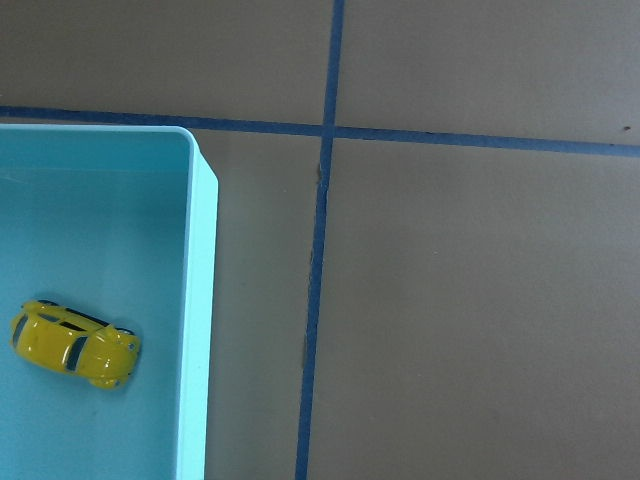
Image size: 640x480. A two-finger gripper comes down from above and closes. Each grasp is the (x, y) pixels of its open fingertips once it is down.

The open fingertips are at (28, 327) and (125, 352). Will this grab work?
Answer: No

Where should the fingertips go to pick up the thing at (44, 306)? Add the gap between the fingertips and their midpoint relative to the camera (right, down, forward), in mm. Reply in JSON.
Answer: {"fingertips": [[59, 375], [92, 306]], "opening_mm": 63, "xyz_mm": [-206, 86, 388]}

